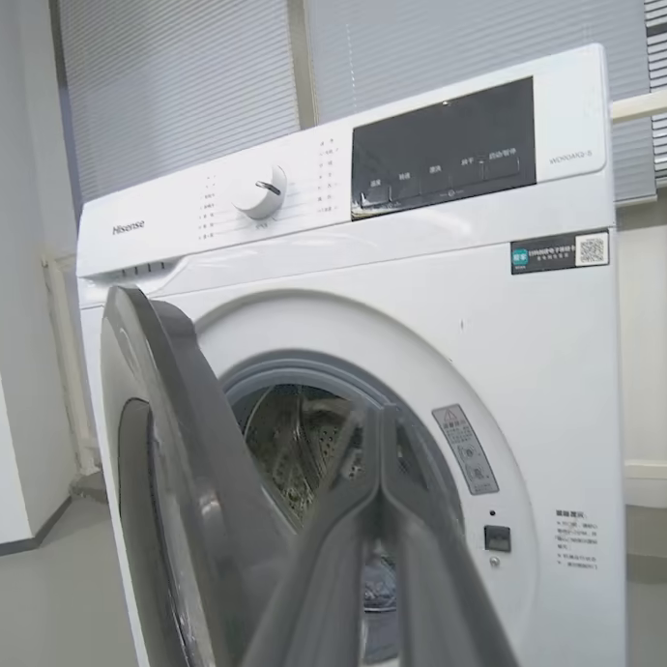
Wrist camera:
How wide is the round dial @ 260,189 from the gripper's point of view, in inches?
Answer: Best guess: 1.8 in.
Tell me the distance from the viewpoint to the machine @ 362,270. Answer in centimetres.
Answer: Around 39.2 cm.
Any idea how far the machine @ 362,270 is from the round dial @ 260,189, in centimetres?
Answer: That's roughly 12.0 cm.
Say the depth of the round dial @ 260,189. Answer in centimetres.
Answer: 41.5 cm or so.
